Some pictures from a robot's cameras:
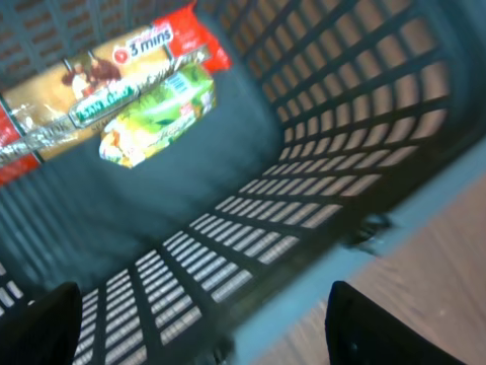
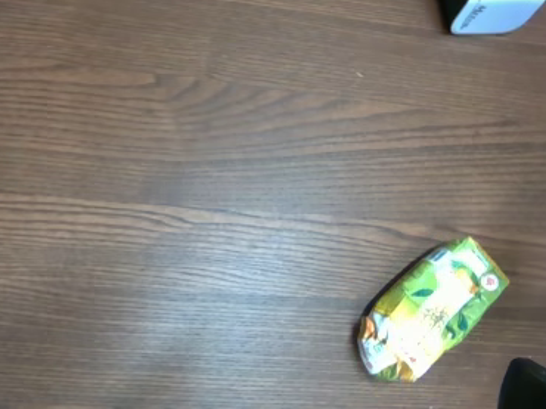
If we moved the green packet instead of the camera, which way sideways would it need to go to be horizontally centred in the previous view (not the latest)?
right
